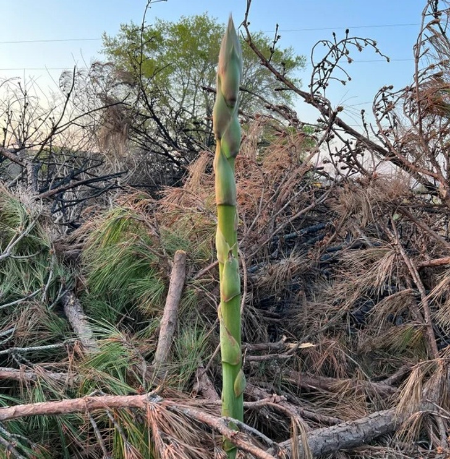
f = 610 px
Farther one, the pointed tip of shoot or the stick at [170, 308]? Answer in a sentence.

I'd go with the stick.

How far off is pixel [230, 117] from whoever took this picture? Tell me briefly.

Roughly 0.74 metres.

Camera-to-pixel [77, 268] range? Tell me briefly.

Depth: 1.45 metres.

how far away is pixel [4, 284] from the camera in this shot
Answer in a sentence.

That's 1.32 metres.

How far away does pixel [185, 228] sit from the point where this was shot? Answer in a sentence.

The depth is 1.44 metres.

